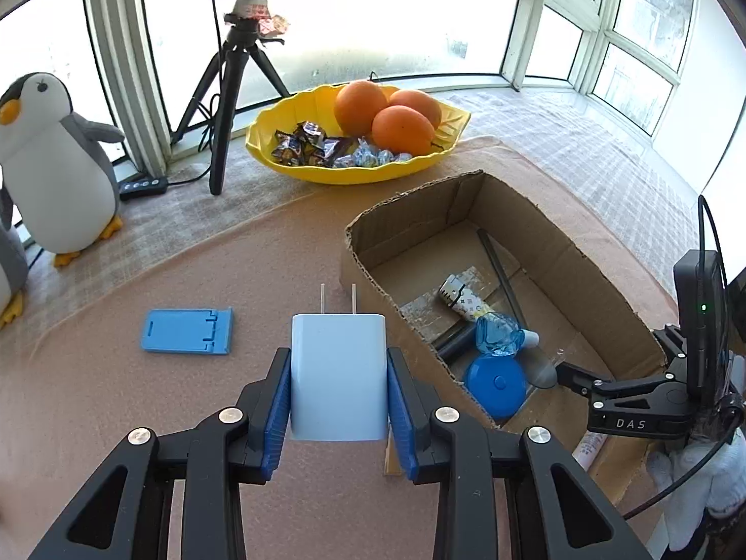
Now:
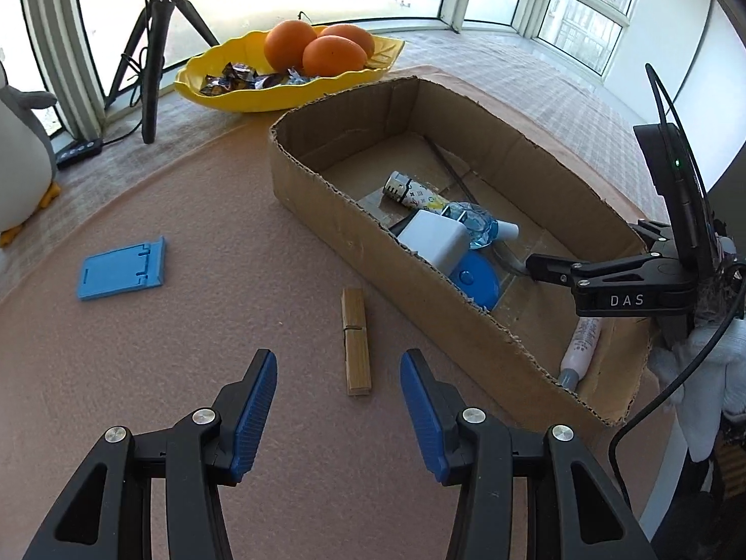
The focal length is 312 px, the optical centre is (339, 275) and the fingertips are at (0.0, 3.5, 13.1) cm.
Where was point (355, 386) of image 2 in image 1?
[392, 470]
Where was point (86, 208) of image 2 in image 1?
[150, 253]
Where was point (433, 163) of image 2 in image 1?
[486, 260]
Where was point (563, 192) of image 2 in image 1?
[601, 302]
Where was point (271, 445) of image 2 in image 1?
[313, 507]
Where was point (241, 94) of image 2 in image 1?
[313, 170]
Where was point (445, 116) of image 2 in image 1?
[503, 213]
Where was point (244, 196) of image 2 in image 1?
[310, 277]
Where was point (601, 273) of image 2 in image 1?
[616, 395]
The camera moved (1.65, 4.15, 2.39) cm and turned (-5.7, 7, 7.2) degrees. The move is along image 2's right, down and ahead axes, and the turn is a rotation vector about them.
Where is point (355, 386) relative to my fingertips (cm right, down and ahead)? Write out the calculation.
Same point in image 1: (392, 470)
Lens distortion: too large to triangulate
Depth: about 14.7 cm
Right of the camera: about 0.8 cm
Down from the camera: about 5.5 cm
Offset = (right, down, depth) - fingertips = (0.8, 5.5, 14.7) - (0.0, 3.5, 13.1) = (0.8, 2.0, 1.6) cm
Between the fingers? no
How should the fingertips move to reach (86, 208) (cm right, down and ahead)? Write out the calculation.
Same point in image 1: (150, 253)
Lens distortion: too large to triangulate
Depth: about 21.4 cm
Right of the camera: about -23.5 cm
Down from the camera: about -6.2 cm
Offset = (right, down, depth) - fingertips = (-23.5, -6.2, 21.4) - (0.0, 3.5, 13.1) = (-23.5, -9.7, 8.3) cm
Between the fingers? no
